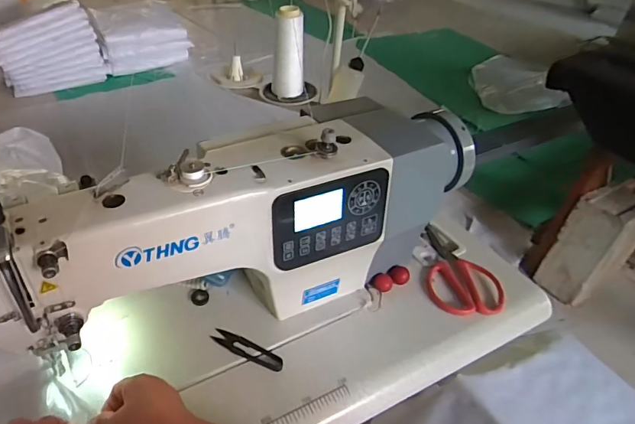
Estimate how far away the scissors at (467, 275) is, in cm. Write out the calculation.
Edges: (425, 235), (506, 301)
True span across the line of sight ≈ 15.8 cm
Span in the image = sqrt((506 - 425)^2 + (301 - 235)^2) = 104 px
Focal length ≈ 440 px
Distance from the camera = focal length * true span / span in the image = 440 * 15.8 / 104 = 66.8 cm
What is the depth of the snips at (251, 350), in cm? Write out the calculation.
Edges: (211, 334), (281, 370)
True span across the line of sight ≈ 10.0 cm
Span in the image = sqrt((281 - 211)^2 + (370 - 334)^2) = 79 px
Distance from the camera = focal length * true span / span in the image = 440 * 10.0 / 79 = 55.7 cm
